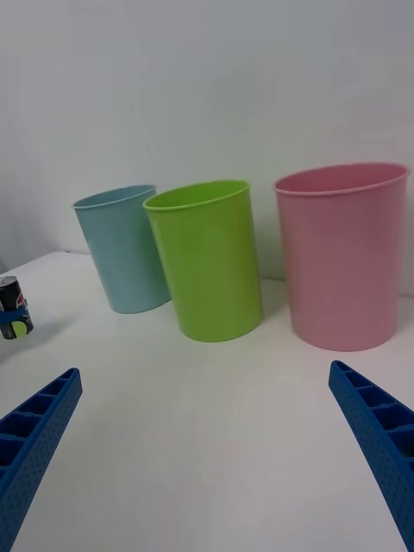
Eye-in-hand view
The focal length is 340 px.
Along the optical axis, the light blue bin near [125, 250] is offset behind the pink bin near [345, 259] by 8.8 inches.
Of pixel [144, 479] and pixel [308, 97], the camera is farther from pixel [308, 97].
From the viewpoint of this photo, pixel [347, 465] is 12.6 inches away.
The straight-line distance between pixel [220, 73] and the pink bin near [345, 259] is 13.8 inches.
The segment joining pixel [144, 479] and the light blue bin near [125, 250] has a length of 14.5 inches.
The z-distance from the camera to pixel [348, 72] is 16.5 inches.
